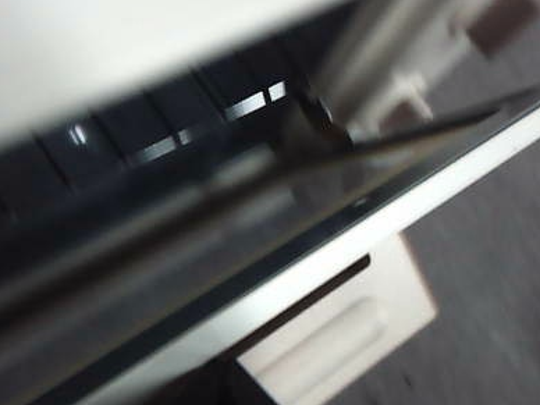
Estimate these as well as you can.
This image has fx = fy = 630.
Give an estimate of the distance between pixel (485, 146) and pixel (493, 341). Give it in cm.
approx 24 centimeters

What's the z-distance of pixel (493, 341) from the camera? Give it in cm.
Somewhere near 35 centimeters.

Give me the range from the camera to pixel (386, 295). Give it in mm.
Maybe 162 millimeters.

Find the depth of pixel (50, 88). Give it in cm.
The depth is 12 centimeters.

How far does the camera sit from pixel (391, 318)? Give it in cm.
Somewhere near 16 centimeters.

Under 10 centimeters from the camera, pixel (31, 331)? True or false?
false

